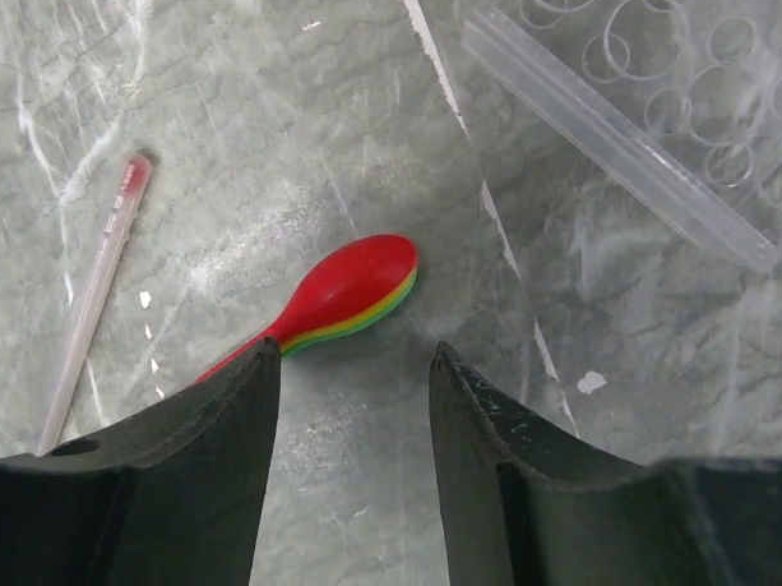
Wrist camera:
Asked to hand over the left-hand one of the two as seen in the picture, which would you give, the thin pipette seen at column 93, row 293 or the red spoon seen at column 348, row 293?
The thin pipette.
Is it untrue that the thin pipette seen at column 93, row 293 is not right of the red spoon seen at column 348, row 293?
No.
